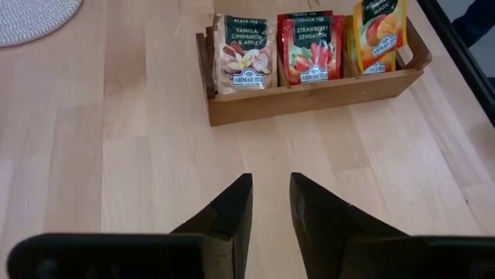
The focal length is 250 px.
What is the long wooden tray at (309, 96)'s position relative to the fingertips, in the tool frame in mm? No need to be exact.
To get to the long wooden tray at (309, 96): 54 mm to the right, 10 mm up and 173 mm forward.
